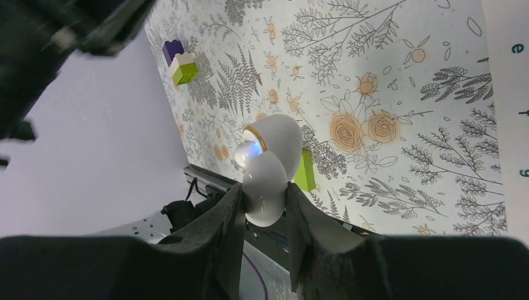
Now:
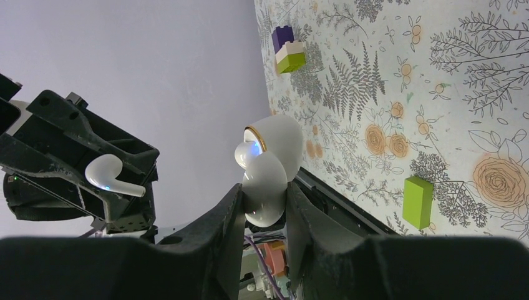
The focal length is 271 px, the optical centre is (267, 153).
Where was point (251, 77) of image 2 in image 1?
[152, 97]
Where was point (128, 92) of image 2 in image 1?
hidden
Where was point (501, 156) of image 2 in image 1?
[342, 113]
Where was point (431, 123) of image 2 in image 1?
[297, 100]
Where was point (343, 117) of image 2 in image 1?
[237, 113]
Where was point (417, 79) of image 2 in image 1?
[280, 67]
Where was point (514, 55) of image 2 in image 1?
[330, 36]
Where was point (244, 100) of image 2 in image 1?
[148, 120]
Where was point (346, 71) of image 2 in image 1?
[231, 72]
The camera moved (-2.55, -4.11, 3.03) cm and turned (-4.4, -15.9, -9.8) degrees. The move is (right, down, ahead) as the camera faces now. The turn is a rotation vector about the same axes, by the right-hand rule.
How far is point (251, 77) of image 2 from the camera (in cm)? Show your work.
Same point in image 1: (152, 97)
Lens distortion: small
Corrected for the turn = (152, 97) rotated by (4.4, 15.9, 9.8) degrees = (244, 68)
Parallax in y = 68 − 77 = -9 px, too small to triangulate
Depth ≈ 83.2 cm
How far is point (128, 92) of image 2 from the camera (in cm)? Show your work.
Same point in image 1: hidden, so can't triangulate
Depth ≈ 75.2 cm
